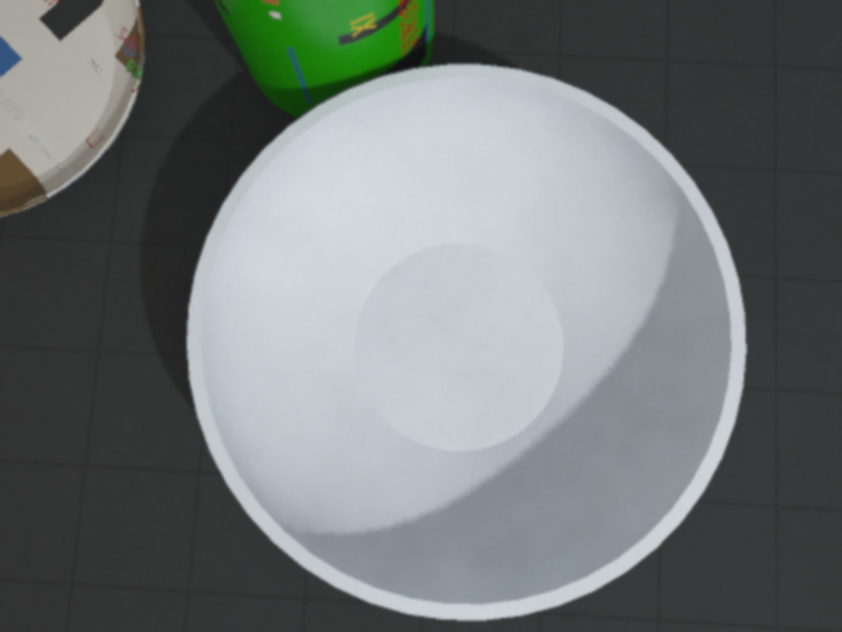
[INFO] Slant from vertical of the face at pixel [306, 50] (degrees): 0 deg
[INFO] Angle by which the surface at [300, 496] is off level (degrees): 57 deg
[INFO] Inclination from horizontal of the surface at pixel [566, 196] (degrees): 42 deg
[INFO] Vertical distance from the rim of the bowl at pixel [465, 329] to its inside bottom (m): 0.051 meters
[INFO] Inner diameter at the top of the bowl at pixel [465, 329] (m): 0.164 meters
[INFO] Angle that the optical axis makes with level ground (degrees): 82 deg
